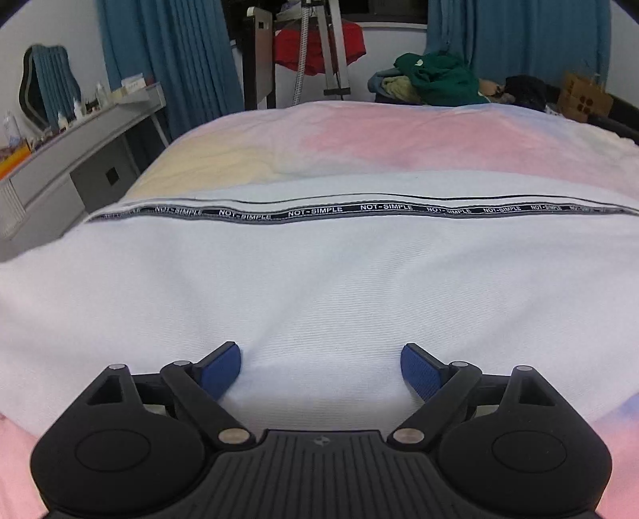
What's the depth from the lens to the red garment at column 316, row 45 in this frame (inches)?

around 40.0 inches

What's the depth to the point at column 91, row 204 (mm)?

around 1376 millimeters

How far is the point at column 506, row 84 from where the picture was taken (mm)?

around 1045 millimeters

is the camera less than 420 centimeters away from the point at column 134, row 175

yes

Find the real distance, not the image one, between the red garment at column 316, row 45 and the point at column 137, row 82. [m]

around 1.091 meters

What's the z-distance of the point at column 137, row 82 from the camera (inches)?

around 48.2 inches

